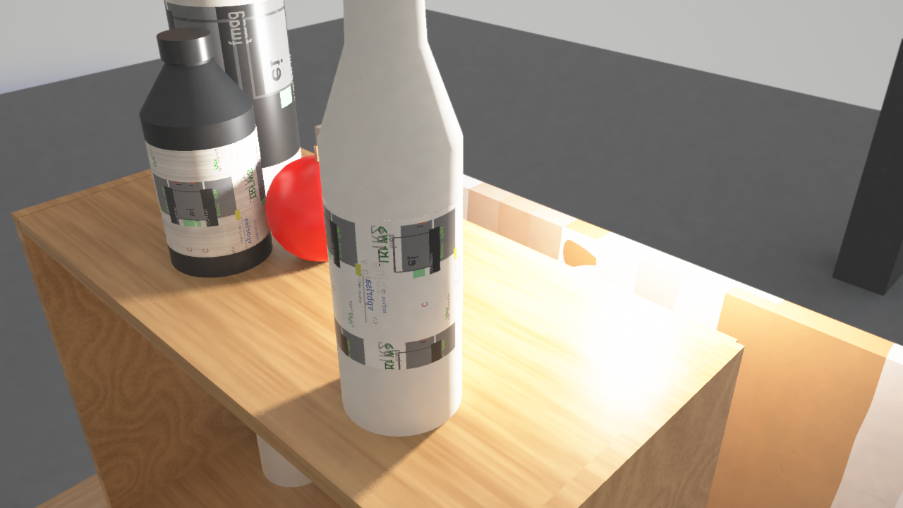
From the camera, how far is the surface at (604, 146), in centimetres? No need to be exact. Close to 371 cm.
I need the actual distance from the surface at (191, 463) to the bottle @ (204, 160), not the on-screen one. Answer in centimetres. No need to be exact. roughly 42 cm
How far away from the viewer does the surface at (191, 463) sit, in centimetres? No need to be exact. About 76 cm.
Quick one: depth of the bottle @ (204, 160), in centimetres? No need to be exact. Looks like 44 cm.
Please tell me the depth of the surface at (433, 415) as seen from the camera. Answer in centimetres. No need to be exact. It's 36 cm away.
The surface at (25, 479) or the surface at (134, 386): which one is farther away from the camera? the surface at (25, 479)
